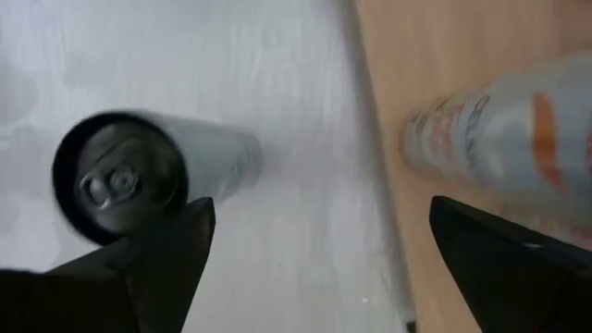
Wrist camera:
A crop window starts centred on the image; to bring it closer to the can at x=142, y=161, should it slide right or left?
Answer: left
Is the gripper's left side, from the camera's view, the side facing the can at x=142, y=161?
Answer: yes
